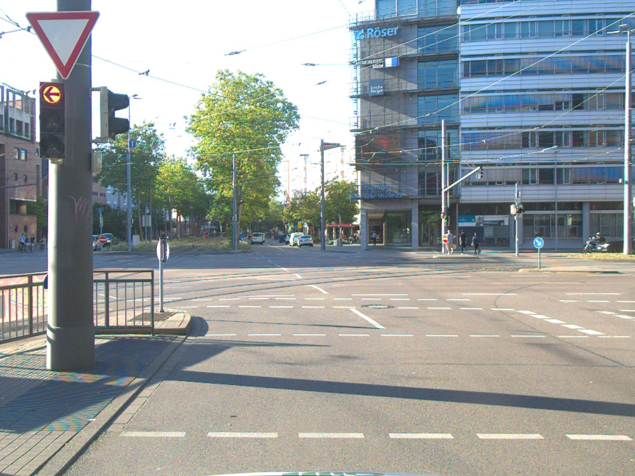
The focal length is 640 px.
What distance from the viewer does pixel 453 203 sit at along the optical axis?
64807 millimetres

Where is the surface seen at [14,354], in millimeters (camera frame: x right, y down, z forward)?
(-3930, 1444, 8203)

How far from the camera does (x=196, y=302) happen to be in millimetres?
15241

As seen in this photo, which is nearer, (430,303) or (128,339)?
(128,339)

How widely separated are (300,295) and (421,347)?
7.81m

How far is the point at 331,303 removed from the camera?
48.6 ft

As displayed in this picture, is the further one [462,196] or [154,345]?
[462,196]

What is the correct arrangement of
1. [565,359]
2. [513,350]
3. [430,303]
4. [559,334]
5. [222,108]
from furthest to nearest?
[222,108] > [430,303] > [559,334] > [513,350] > [565,359]

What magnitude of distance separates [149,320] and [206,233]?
69132 millimetres

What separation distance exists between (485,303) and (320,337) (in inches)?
255

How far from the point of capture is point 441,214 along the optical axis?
5912 centimetres

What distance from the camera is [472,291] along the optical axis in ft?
58.2

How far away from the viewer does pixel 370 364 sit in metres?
7.89

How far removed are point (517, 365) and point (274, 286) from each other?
41.3ft

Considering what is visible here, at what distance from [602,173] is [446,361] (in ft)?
189

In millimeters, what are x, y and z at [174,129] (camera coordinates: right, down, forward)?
(-6207, -4505, 27709)

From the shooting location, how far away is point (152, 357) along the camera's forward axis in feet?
26.5

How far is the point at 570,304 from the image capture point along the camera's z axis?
14847 millimetres

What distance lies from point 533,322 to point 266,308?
5.40 metres

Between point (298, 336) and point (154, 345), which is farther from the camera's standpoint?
point (298, 336)

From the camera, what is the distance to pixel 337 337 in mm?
9827

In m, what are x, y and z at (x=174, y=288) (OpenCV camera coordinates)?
(-4.34, 1.46, 19.27)

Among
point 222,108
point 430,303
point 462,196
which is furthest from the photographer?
point 222,108
